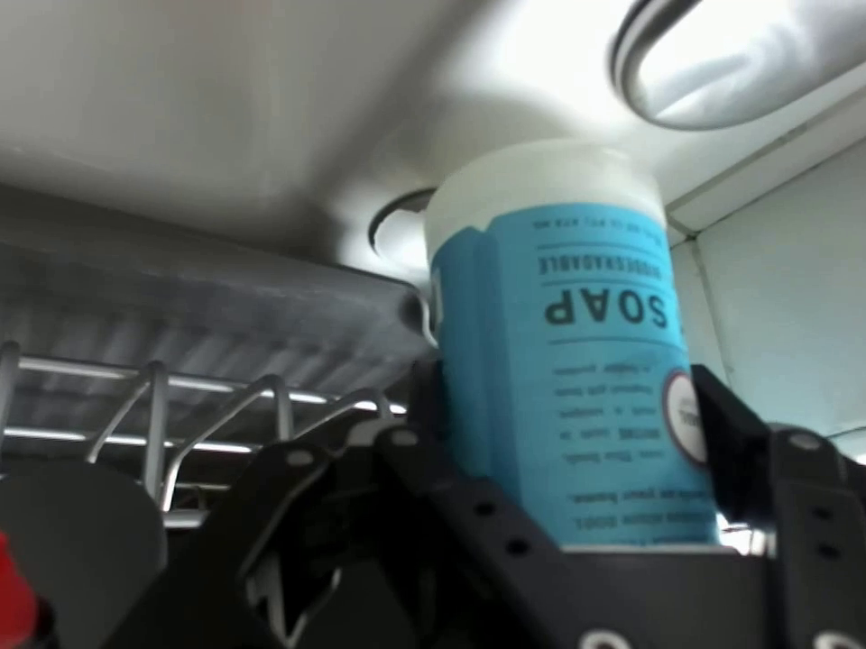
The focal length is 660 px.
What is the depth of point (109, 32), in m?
0.131
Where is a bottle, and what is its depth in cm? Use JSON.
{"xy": [575, 422], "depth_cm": 13.4}
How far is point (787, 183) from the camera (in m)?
0.193
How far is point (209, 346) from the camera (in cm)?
22.2
